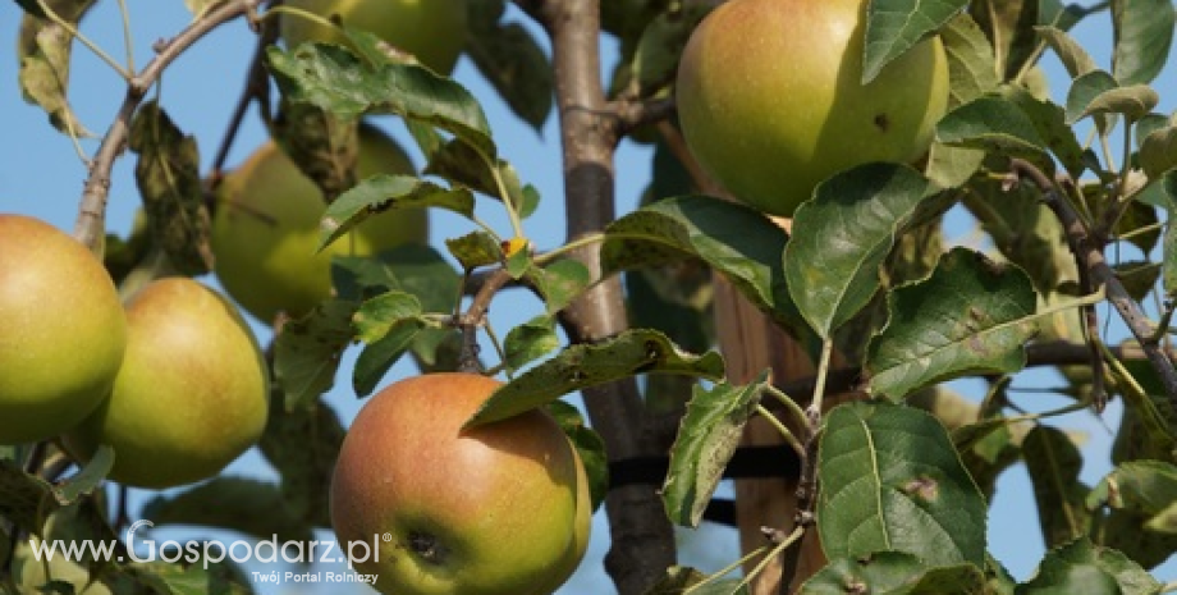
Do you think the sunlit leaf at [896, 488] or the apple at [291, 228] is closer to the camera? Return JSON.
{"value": "sunlit leaf"}
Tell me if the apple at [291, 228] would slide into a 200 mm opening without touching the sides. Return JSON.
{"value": true}
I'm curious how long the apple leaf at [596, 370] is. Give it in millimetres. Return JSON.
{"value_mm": 69}
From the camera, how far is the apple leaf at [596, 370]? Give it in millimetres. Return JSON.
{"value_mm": 812}
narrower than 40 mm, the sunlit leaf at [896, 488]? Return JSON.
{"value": false}
